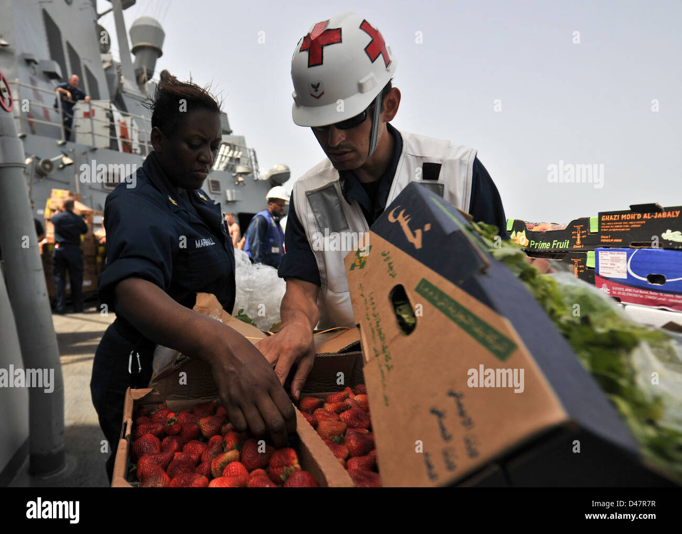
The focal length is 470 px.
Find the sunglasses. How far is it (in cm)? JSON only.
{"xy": [347, 122], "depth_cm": 107.7}
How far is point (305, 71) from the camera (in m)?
1.075
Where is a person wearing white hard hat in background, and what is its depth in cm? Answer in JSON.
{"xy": [355, 177], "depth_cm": 123.1}
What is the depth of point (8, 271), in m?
1.845
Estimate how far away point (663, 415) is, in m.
0.495
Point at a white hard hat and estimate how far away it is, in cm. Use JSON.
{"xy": [339, 70], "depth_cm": 105.0}
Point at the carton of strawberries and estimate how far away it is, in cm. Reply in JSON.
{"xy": [206, 452], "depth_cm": 87.7}
